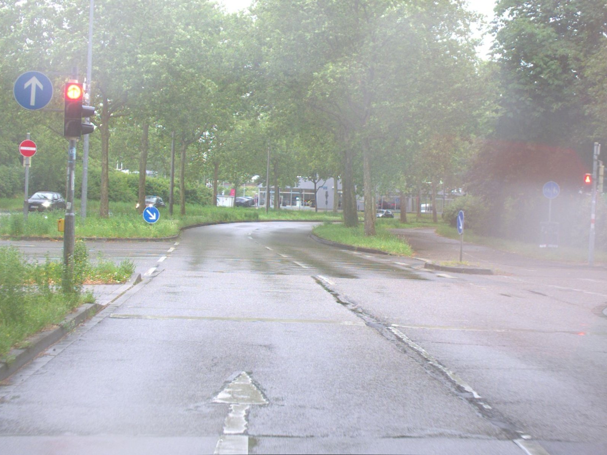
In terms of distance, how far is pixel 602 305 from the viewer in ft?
74.8

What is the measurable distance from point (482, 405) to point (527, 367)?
10.0 ft

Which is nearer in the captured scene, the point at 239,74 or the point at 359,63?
the point at 359,63

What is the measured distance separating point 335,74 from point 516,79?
10.0m

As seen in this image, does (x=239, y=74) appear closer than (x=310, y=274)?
No

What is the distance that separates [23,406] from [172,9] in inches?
1726

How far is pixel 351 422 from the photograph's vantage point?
899 centimetres

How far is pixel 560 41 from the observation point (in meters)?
56.8

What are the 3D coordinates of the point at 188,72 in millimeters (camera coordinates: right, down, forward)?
(-4842, -6506, 54865)

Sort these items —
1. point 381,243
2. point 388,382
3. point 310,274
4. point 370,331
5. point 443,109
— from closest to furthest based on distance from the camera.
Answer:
point 388,382
point 370,331
point 310,274
point 381,243
point 443,109

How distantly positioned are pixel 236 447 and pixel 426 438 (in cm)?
133

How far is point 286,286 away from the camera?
2317 cm

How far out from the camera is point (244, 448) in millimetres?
8014

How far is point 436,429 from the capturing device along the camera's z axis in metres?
8.91

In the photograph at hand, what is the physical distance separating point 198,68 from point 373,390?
4704 centimetres

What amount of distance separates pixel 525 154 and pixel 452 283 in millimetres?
32943

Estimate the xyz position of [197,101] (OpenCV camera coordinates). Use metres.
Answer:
(-4.76, -5.63, 58.54)

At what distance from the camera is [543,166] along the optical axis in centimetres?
5568

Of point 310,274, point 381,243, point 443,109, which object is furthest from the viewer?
point 443,109

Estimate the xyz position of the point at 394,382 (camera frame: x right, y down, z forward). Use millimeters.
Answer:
(781, 1320, 11156)

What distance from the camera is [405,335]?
611 inches

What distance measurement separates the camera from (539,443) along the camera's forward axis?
8405mm

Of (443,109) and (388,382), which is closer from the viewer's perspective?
(388,382)
